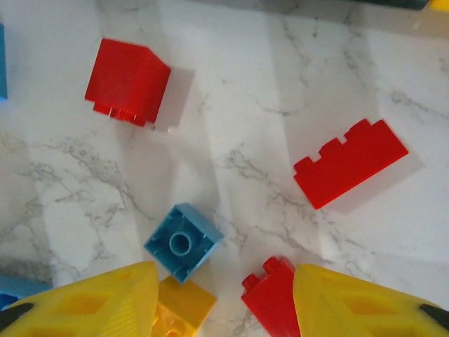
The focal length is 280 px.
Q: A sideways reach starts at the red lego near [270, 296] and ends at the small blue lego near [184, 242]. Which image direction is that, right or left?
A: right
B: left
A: B
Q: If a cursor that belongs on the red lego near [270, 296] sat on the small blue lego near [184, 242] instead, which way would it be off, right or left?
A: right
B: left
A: B
